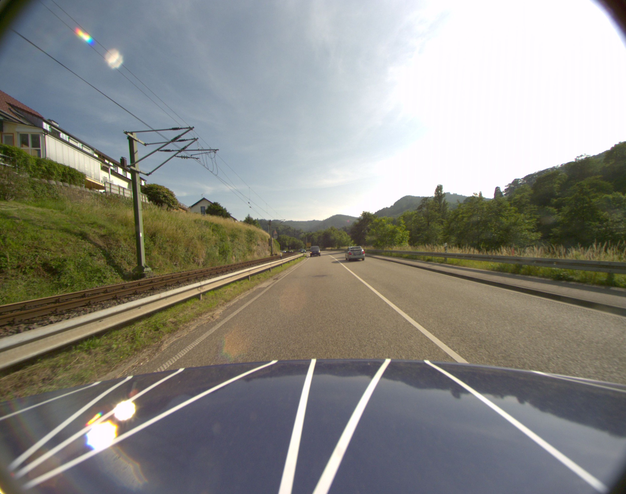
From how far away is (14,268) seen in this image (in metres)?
7.54

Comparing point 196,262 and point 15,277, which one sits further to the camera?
point 196,262

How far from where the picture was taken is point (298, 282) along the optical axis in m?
10.8

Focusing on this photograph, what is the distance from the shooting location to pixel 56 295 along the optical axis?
7852mm

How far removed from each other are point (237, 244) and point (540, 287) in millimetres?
26009

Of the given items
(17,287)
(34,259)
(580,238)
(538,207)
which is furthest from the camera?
(538,207)

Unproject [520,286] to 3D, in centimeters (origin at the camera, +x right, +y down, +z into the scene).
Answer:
(659, 118, 702)

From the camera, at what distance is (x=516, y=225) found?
2894 centimetres

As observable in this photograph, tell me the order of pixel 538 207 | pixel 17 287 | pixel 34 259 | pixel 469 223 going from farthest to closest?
pixel 538 207 > pixel 469 223 > pixel 34 259 > pixel 17 287

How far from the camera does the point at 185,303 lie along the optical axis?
201 inches

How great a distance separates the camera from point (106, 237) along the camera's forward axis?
11.4m

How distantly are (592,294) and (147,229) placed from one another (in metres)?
19.8

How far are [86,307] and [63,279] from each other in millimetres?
5503

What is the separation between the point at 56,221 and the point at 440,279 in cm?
1847

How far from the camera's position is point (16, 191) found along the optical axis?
11263mm

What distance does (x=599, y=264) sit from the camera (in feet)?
22.2

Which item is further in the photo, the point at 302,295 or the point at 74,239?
the point at 74,239

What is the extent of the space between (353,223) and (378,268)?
38.2 m

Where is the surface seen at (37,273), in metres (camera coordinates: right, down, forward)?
(-10.19, 0.89, 8.09)

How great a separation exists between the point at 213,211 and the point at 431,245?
4744 centimetres

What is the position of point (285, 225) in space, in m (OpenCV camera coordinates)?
(-6.14, -5.11, 46.40)

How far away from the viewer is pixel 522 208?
2691 inches

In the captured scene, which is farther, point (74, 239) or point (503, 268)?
point (74, 239)
